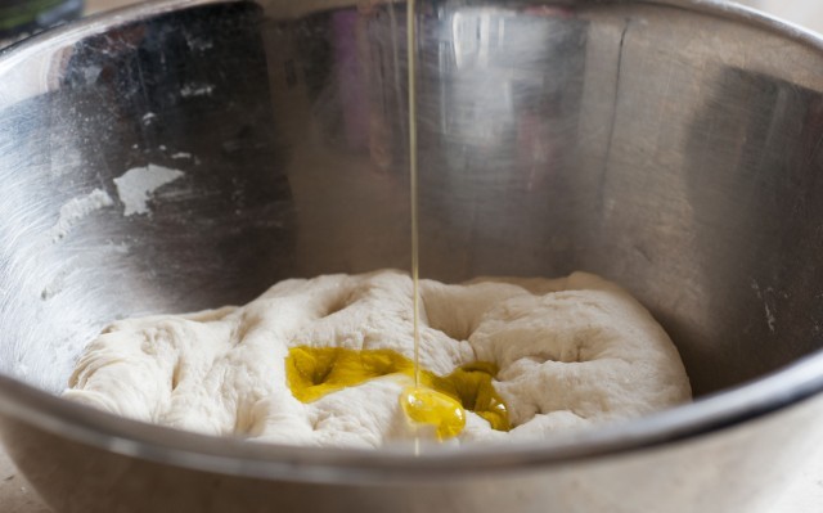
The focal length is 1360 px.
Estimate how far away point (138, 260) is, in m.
0.531
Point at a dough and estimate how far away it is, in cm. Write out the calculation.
Position in the image: (368, 311)
Edge pixels: (75, 373), (671, 347)
Apparent size = sqrt((671 - 75)**2 + (373 - 347)**2) = 597 px
Actual size ~ 21.6 cm
Depth = focal length * actual size / apparent size = 1360 * 21.6 / 597 = 49.2 cm
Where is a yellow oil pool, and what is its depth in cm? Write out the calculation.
Position in the image: (414, 400)
Edge pixels: (286, 361), (507, 410)
Apparent size = sqrt((507 - 286)**2 + (410 - 361)**2) = 226 px
Actual size ~ 8.2 cm
Depth = focal length * actual size / apparent size = 1360 * 8.2 / 226 = 49.3 cm
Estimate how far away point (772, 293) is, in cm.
47.4
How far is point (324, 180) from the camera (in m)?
0.554
